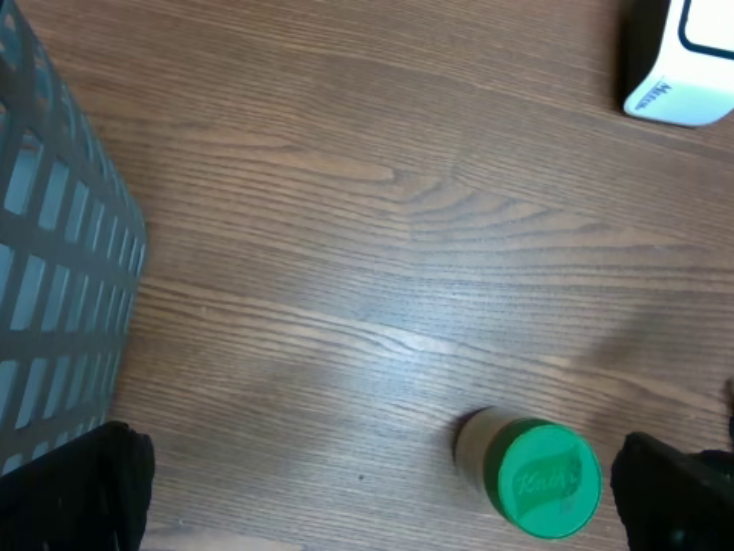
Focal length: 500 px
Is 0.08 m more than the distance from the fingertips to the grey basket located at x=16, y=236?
No.

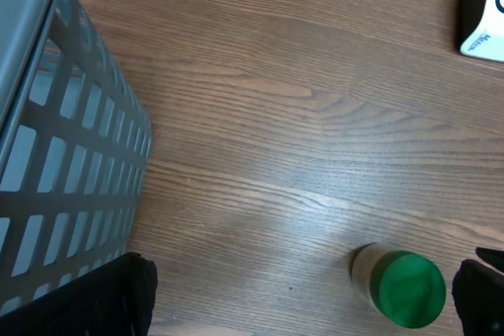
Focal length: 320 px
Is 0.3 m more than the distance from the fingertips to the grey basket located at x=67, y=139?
Yes.

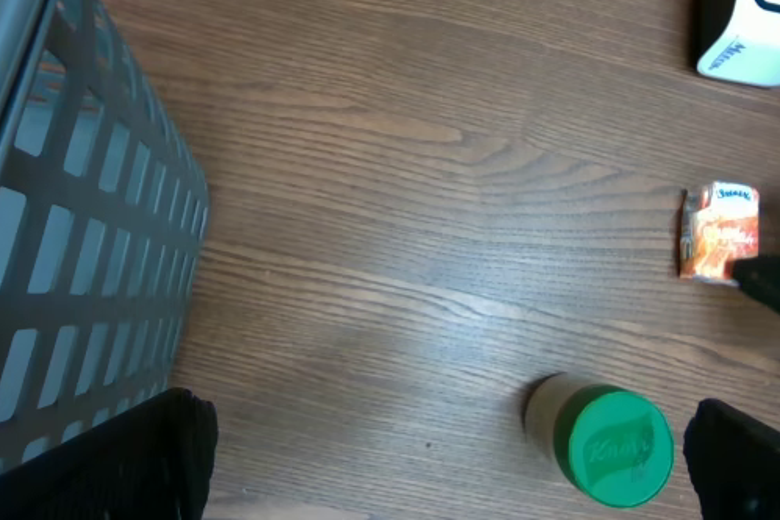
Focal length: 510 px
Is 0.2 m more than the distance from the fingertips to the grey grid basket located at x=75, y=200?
Yes.

